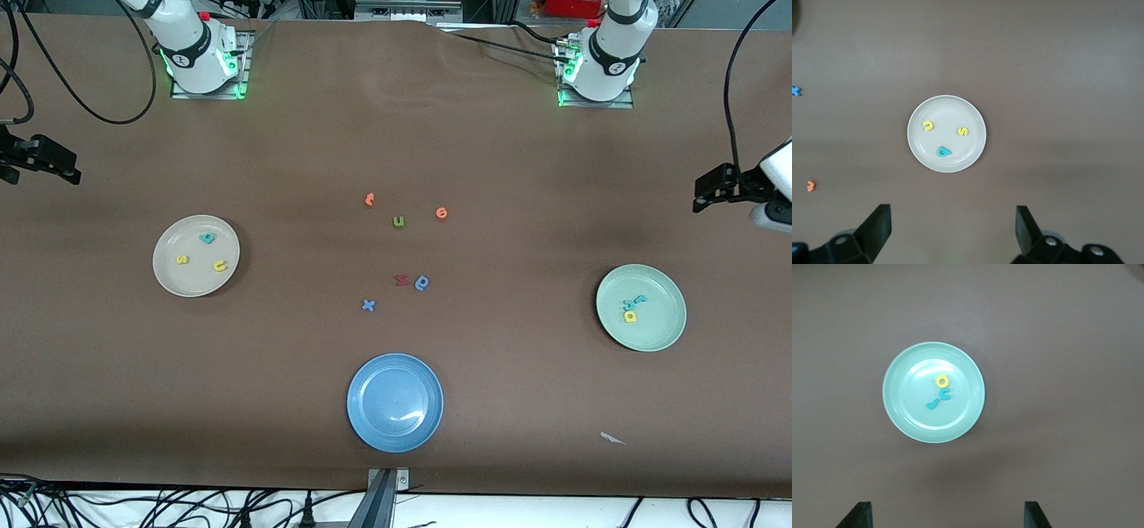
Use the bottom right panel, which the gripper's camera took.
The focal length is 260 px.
3D dist the green plate located at [902, 417] to the spot at [978, 473] ... 7.7 inches
est. distance the spot at [1078, 380] to the spot at [946, 299] ... 12.3 inches
the green plate located at [902, 417] depth ... 20.2 inches
